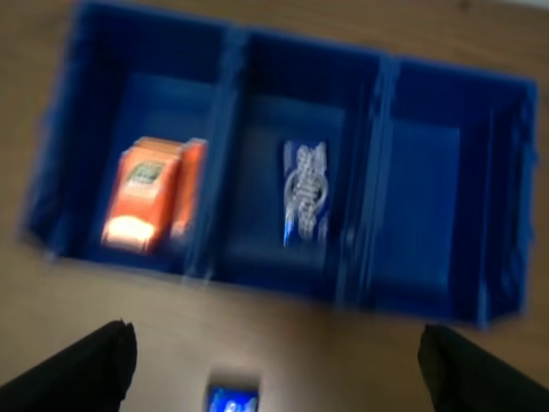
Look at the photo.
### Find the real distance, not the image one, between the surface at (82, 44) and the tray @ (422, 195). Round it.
roughly 27cm

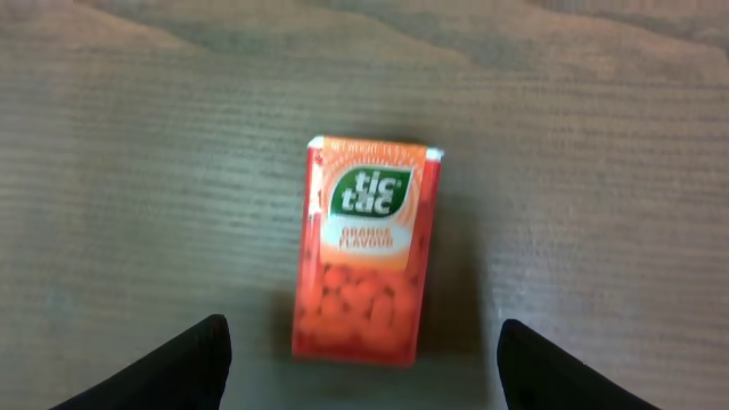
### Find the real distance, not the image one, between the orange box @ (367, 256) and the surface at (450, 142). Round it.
roughly 5cm

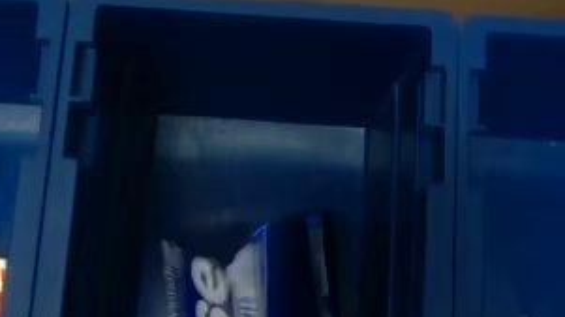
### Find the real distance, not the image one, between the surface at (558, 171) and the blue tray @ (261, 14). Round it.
roughly 14cm

